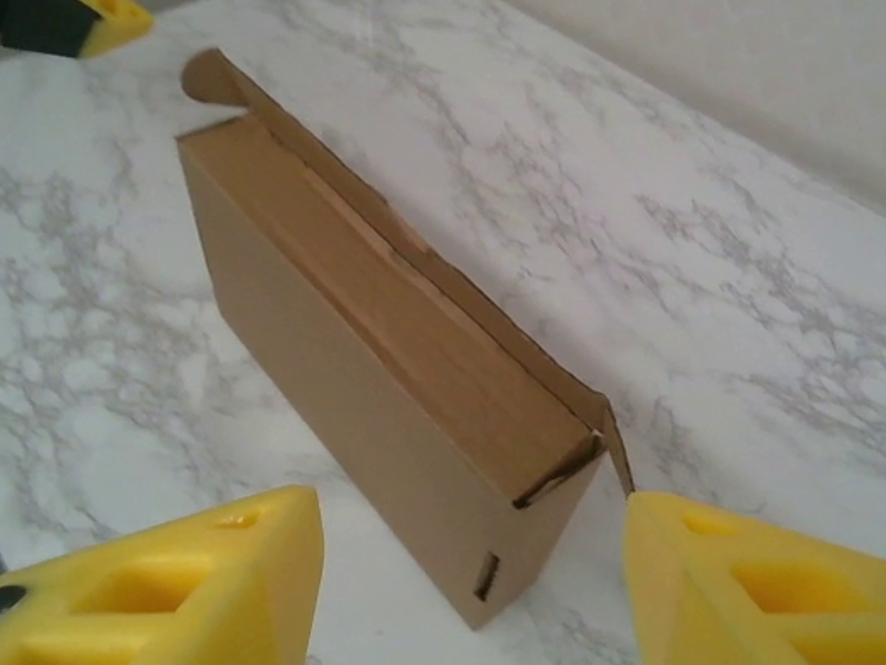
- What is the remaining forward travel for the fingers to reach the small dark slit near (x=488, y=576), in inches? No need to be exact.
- 6 in
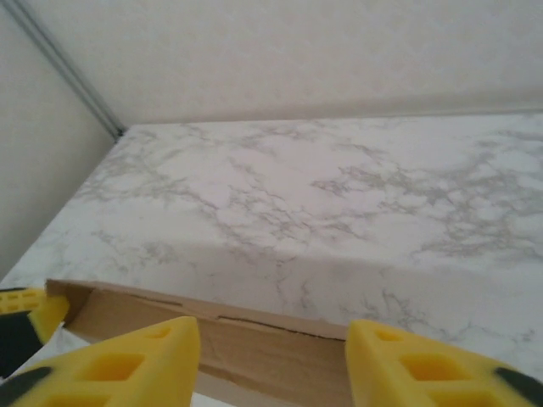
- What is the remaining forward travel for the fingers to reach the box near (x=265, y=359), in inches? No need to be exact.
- 4 in
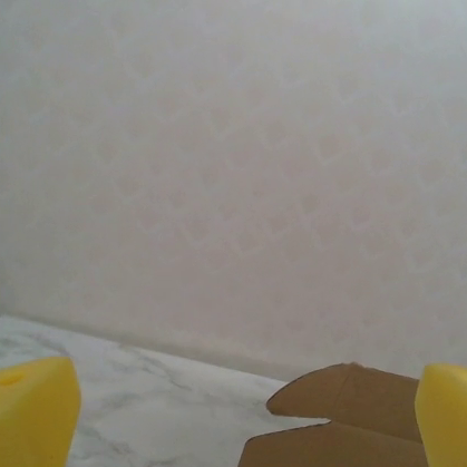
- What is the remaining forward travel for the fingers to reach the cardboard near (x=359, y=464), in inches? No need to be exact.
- 4 in
